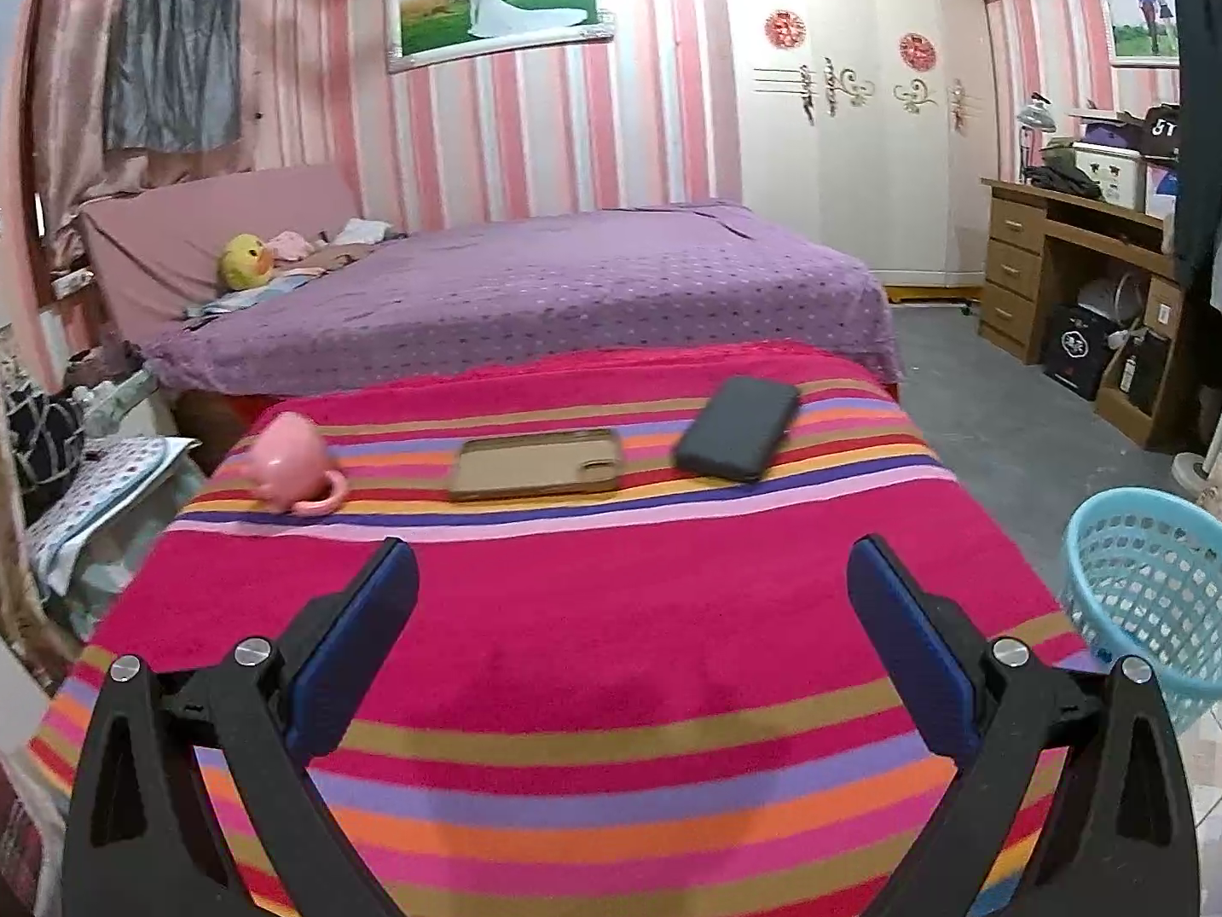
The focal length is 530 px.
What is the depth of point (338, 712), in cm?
6.9
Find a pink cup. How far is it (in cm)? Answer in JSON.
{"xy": [293, 463], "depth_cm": 38.2}
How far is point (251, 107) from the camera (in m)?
1.64
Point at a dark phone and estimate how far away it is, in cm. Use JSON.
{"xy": [738, 429], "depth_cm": 44.9}
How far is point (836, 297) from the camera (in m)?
1.11
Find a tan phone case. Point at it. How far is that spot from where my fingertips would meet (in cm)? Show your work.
Where the fingertips would meet: pixel (628, 533), depth ≈ 13.1 cm
Tan phone case: pixel (536, 463), depth ≈ 45.2 cm
Ahead = object depth - fingertip depth = 45.2 - 13.1 = 32.1 cm
Right of the fingertips ≈ -8.0 cm
Down from the fingertips ≈ 2.4 cm
Total distance = sqrt(ahead^2 + right^2 + down^2) = sqrt(32.1^2 + (-8.0)^2 + 2.4^2) = 33.2 cm
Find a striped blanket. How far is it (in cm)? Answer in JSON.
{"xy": [562, 621], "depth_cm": 29.1}
